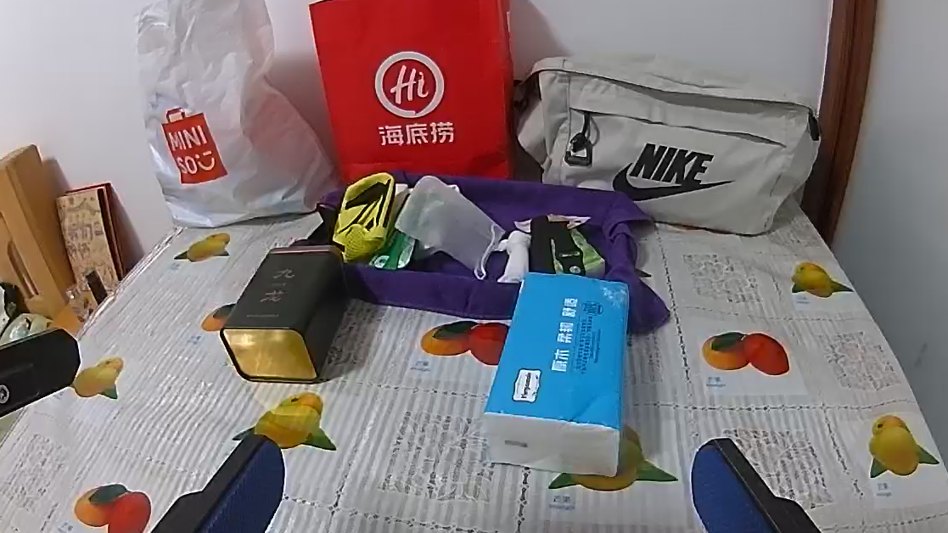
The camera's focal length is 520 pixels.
For the blue tissue pack at pixel column 559, row 373, the width is 8.6 cm.
Weighing the purple cloth tray at pixel column 428, row 296 against the dark tin at pixel column 283, row 322 for camera distance, the nearer is the dark tin.
In the depth comparison of the yellow-green pouch at pixel column 364, row 220 and the blue tissue pack at pixel column 559, row 373, the closer one is the blue tissue pack.
